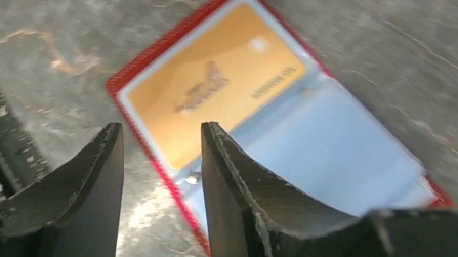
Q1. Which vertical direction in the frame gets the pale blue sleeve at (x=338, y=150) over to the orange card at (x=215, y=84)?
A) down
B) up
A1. B) up

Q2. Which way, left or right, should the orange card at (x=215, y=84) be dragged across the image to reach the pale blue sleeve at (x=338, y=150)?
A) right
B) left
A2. A) right

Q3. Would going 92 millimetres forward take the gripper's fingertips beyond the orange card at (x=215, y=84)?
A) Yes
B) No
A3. A) Yes

